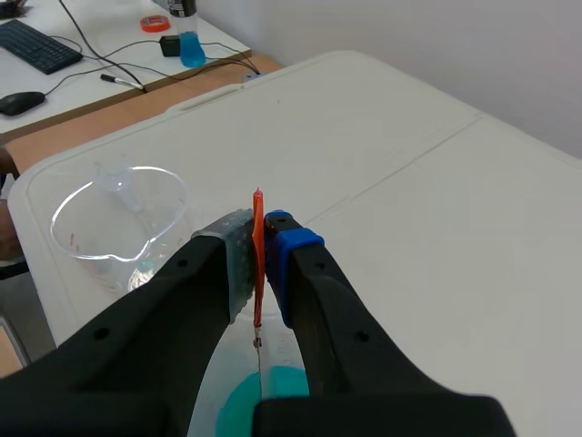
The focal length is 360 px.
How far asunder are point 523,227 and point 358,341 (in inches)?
14.52

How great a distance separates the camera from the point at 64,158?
0.414 meters

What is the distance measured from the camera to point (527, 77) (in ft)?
1.764

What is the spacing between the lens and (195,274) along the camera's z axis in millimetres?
85

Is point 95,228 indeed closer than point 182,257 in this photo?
No

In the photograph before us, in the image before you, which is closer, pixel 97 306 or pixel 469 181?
pixel 97 306

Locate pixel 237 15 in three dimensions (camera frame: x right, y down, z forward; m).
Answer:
(-0.175, -0.599, 1.056)

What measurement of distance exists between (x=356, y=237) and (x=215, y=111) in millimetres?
270

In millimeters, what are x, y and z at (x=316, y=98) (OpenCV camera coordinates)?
(28, -168, 508)

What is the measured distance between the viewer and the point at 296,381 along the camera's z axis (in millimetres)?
229

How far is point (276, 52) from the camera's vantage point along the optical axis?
100.1cm

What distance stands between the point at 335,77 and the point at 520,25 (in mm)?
278

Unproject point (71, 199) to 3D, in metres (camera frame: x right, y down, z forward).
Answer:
(-0.168, -0.012, 0.263)

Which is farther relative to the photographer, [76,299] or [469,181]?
[469,181]

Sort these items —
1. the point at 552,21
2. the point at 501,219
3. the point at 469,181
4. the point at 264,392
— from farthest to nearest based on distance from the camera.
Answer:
the point at 552,21 > the point at 469,181 > the point at 501,219 > the point at 264,392

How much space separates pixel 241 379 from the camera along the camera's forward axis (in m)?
0.261

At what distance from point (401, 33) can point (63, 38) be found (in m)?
1.040

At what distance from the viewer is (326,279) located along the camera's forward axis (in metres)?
0.083

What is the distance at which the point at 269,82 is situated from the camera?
20.97 inches

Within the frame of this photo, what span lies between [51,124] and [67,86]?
0.489 ft

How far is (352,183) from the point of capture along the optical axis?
398mm

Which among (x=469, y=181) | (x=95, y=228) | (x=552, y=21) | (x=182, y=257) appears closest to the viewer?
(x=182, y=257)

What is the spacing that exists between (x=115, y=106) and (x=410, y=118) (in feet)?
2.432
